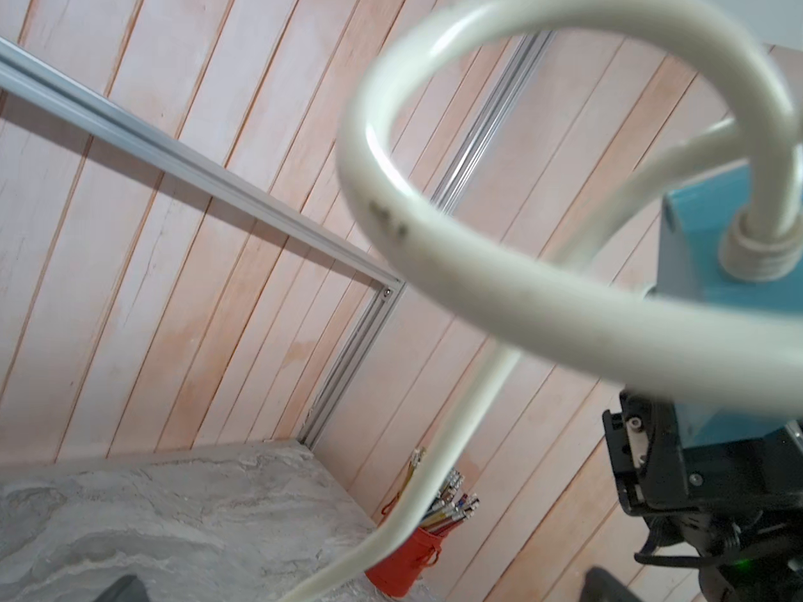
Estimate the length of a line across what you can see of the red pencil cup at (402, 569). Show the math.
Actual span ~ 11.9 cm
Edge pixels: (379, 589), (440, 537)
Span in pixels = sqrt((440 - 379)**2 + (589 - 537)**2) = 80 px
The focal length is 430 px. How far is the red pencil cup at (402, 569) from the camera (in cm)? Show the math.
Distance = focal length * actual span / span in pixels = 430 * 11.9 / 80 = 64.0 cm
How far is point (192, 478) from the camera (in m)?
0.62
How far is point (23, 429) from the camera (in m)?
0.48
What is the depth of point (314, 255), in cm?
68.9
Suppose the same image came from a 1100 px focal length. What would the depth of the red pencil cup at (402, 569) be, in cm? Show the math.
Distance = focal length * actual span / span in pixels = 1100 * 11.9 / 80 = 163.6 cm
